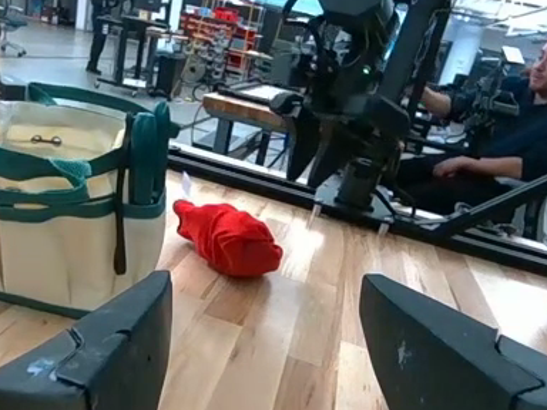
Operator: Am I, at my fingertips, closer than 40 centimeters to the bag at (42, 172)? Reply YES or NO.
Robot: YES
